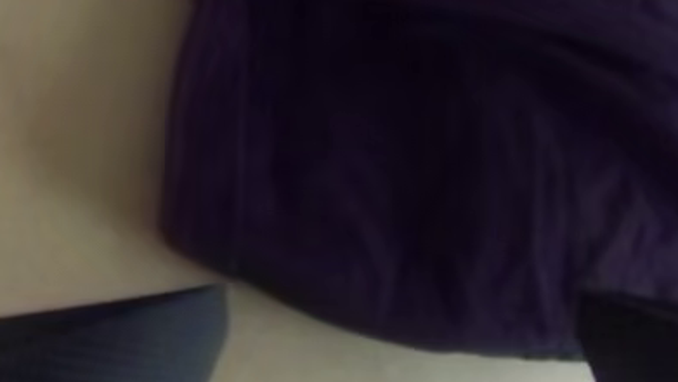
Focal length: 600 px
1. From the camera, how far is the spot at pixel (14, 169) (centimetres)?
15.9
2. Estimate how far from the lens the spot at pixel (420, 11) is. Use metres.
0.202
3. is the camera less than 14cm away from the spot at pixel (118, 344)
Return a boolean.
true
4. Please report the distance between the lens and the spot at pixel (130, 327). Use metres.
0.076
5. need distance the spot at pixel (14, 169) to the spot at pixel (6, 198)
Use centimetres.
0.9
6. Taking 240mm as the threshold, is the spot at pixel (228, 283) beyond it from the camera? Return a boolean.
false
